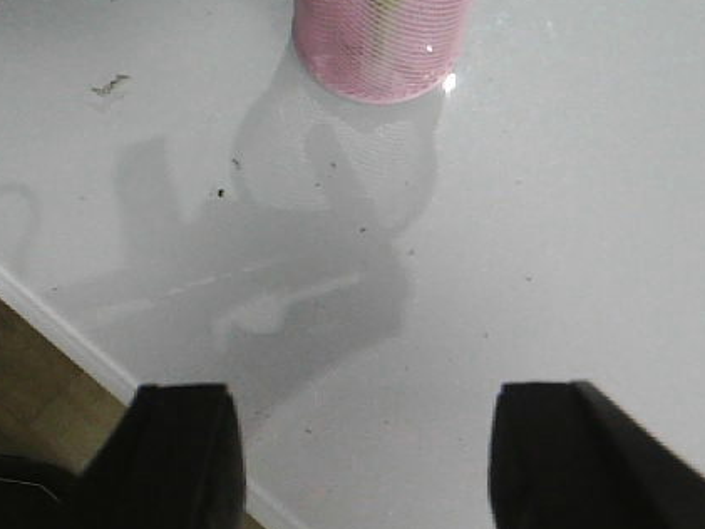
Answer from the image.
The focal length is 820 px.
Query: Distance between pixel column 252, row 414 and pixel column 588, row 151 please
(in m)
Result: The distance is about 0.196 m.
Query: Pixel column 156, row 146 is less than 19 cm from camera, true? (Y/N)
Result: N
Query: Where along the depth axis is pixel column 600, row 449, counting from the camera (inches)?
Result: It's about 3.8 in away.
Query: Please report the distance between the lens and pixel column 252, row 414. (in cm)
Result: Looks like 33.4 cm.
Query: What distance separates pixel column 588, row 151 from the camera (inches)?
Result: Somewhere near 15.2 in.
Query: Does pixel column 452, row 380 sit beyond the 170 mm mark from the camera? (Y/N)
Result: Y
